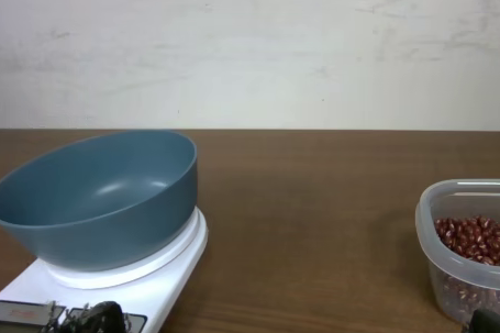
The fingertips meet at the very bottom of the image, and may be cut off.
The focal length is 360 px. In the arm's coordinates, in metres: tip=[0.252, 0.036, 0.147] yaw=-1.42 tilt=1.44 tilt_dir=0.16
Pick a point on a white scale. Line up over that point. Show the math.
White scale: pixel (144, 285)
Where the gripper would land: below the image
Offset right in the image ≈ -0.141 m
Offset up in the image ≈ 0.149 m
Image right, in the arm's axes = (cos(yaw), sin(yaw)) = (cos(-1.42), sin(-1.42)) = (0.150, -0.989)
Image up, in the arm's axes = (-sin(yaw), cos(yaw)) = (0.989, 0.150)
Move = offset right × image right + offset up × image up = -0.141 × (0.150, -0.989) + 0.149 × (0.989, 0.150) = (0.126, 0.162) m
New position = tip + move = (0.252, 0.036) + (0.126, 0.162) = (0.378, 0.198) m
Distance to move = √(0.126² + 0.162²) = 0.205 m
Lined up before moving (within 0.02 m)? 0.205 ≥ 0.02, so no
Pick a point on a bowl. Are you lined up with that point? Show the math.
Bowl: pixel (93, 204)
Where the gripper would land: below the image
Offset right in the image ≈ -0.222 m
Offset up in the image ≈ 0.241 m
Image right, in the arm's axes = (cos(yaw), sin(yaw)) = (cos(-1.42), sin(-1.42)) = (0.150, -0.989)
Image up, in the arm's axes = (-sin(yaw), cos(yaw)) = (0.989, 0.150)
Move = offset right × image right + offset up × image up = -0.222 × (0.150, -0.989) + 0.241 × (0.989, 0.150) = (0.205, 0.256) m
New position = tip + move = (0.252, 0.036) + (0.205, 0.256) = (0.457, 0.292) m
Distance to move = √(0.205² + 0.256²) = 0.328 m
Lined up (within 0.02 m)? 0.328 ≥ 0.02, so no
